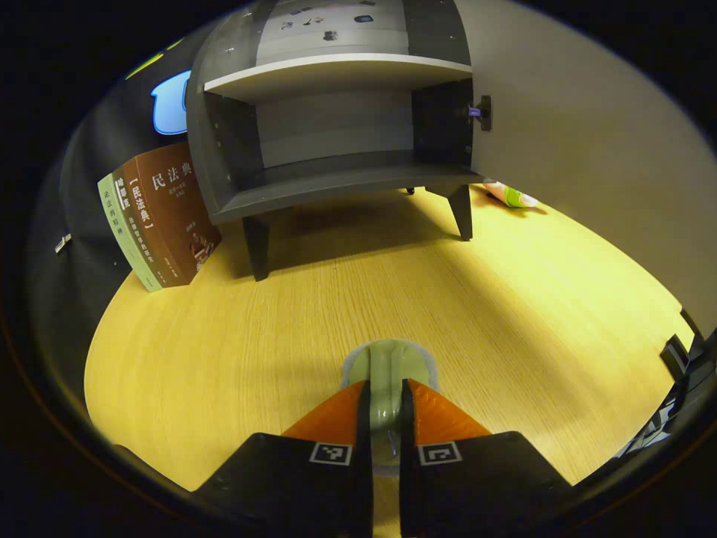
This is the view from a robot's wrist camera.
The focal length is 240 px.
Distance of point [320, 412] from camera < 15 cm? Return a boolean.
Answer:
true
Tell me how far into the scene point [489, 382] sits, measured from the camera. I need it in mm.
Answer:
166 mm
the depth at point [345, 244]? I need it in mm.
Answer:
379 mm
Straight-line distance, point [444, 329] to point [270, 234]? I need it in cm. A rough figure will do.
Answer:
37 cm
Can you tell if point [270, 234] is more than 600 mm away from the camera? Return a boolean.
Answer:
false
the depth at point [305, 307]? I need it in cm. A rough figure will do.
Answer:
27 cm
